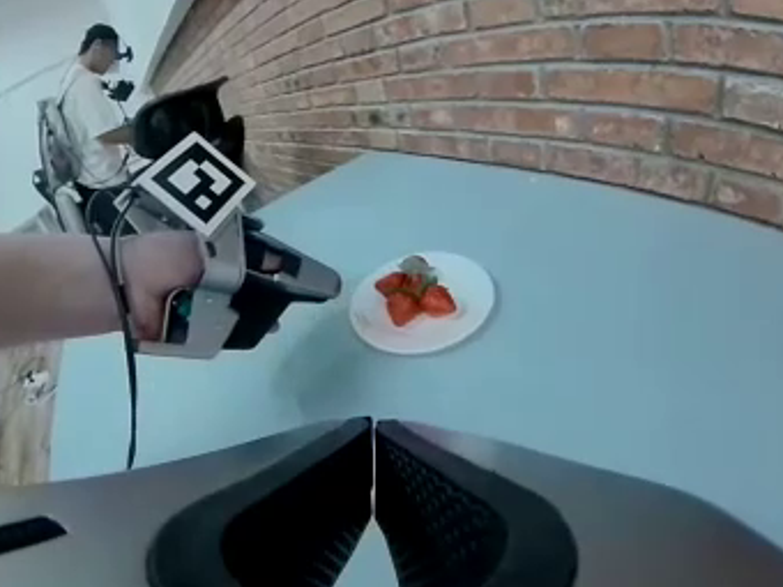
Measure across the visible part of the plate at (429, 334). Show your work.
Actual size ≈ 15.0 cm
Edge pixels: (351, 302), (493, 302)
Size in the image = 493 − 351 = 142 px
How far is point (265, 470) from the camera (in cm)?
7.3
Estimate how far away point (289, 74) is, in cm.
100.9
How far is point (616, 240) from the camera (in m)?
0.358
